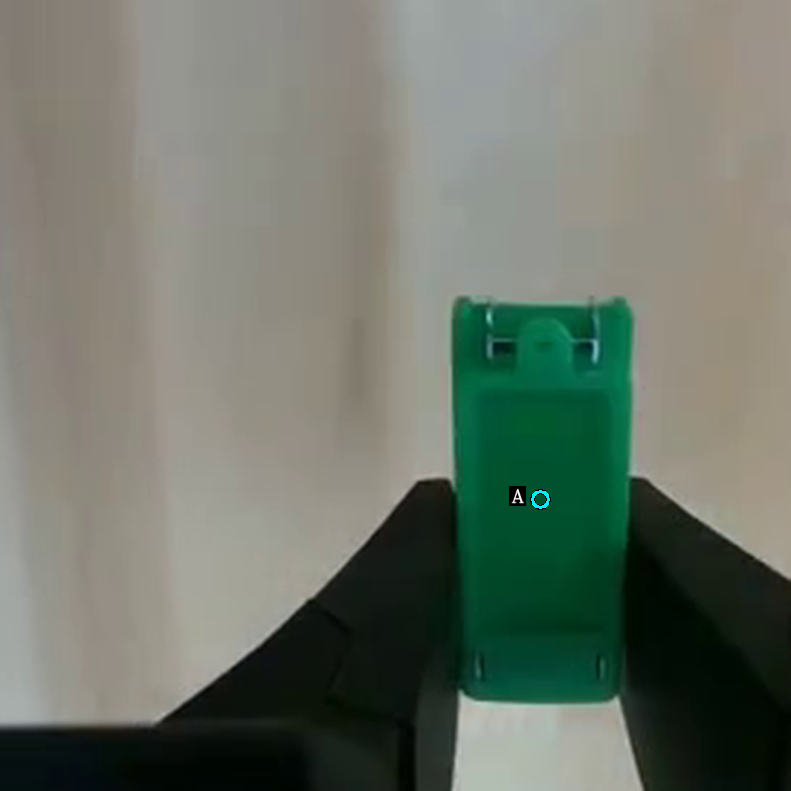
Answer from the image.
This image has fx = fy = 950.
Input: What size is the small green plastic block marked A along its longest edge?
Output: 4.0 centimetres
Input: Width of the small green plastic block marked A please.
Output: 1.7 centimetres
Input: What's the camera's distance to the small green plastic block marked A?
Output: 9.1 centimetres
